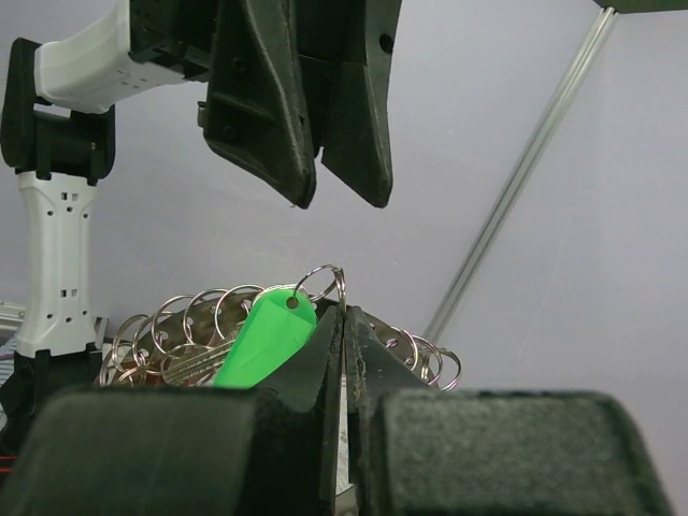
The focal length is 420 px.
Prompt: Using depth, how far is pixel [630, 487] from pixel [613, 75]? (in centimetres) Return JSON.
Response: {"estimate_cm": 102.6}

Prompt: distance from camera to pixel [613, 75]? (in centimetres) Return JSON.
Response: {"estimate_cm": 83.0}

Prompt: Is the distance from the camera to pixel [358, 281] greater than the distance to pixel [630, 487]? Return JSON.
Response: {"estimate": true}

Prompt: Camera distance of pixel [398, 378]? (in centimetres) Return JSON.
Response: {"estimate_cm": 8.4}

Prompt: Please report how much more distance separates the camera from pixel [648, 183] than from pixel [112, 443]. (in centimetres) Return JSON.
Response: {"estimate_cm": 69.1}

Prompt: Distance of pixel [180, 92] from camera < 30 cm? Return JSON.
Response: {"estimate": false}

Prompt: Pixel [358, 281] to pixel [398, 378], how far? (in centimetres) Return JSON.
Response: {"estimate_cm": 86.4}

